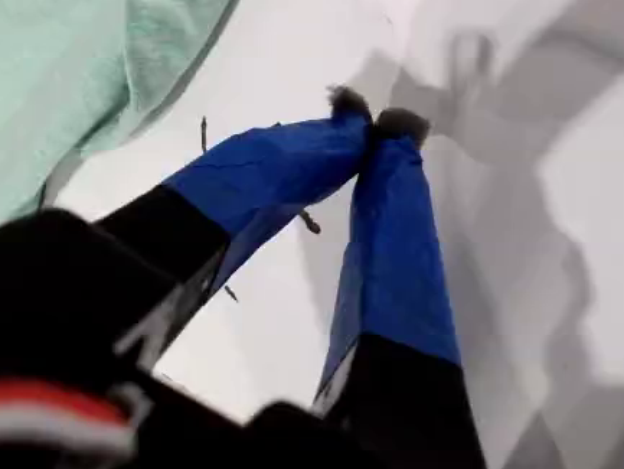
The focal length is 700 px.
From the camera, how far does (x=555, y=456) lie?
18.7 cm

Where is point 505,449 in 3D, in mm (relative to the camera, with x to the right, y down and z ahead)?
(53, 59, 195)

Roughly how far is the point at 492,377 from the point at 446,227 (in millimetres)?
43

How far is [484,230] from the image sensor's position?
18.7cm

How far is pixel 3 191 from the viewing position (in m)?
0.284

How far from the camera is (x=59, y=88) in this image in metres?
0.256

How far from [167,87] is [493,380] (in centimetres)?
13.6

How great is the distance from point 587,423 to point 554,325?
0.026 m

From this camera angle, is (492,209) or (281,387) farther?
(281,387)

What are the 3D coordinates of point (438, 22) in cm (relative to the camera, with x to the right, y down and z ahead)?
(3.4, -5.7, 18.5)

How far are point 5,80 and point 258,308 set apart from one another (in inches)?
5.26

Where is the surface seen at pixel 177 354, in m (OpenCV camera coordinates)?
(-0.048, 0.043, 0.264)

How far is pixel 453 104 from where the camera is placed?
0.611ft

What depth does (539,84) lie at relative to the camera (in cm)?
17.3

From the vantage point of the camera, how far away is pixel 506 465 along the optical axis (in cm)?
19.5

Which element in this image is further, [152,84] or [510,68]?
[152,84]

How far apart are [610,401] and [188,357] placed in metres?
0.147

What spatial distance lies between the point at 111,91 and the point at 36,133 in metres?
0.042

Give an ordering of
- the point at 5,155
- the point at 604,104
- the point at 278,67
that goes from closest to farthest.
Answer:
the point at 604,104 → the point at 278,67 → the point at 5,155

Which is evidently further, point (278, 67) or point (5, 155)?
point (5, 155)

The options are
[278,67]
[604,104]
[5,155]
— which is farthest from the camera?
[5,155]

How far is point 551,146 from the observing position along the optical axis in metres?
0.174

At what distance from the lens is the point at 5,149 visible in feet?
0.923
